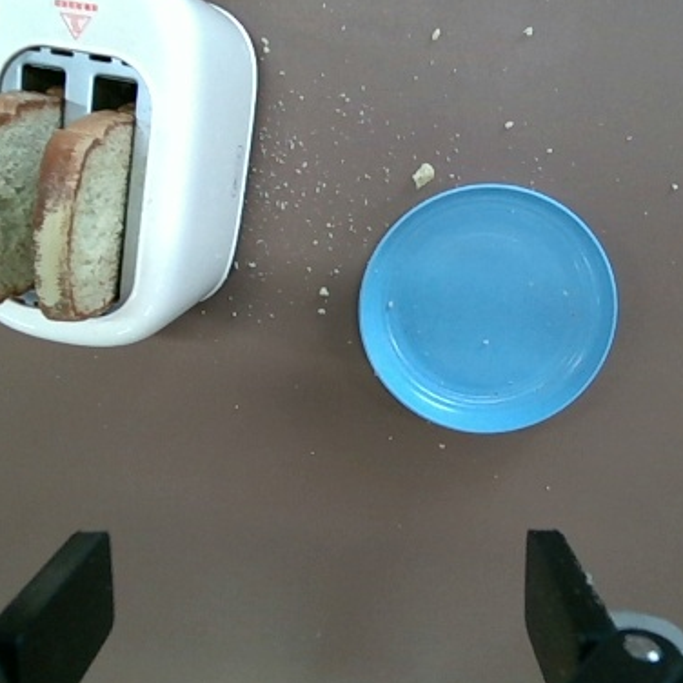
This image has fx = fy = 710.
[request] Which sideways direction is toward the bread slice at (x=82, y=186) for the gripper, left or right?
[reply] left
[request] To end up at the blue plate at (x=491, y=291), should the bread slice be nudged left or right?
[reply] right
[request] Taking the bread slice as the reference, is the blue plate at (x=491, y=291) closer or farther from the camera's point of view?
[reply] farther
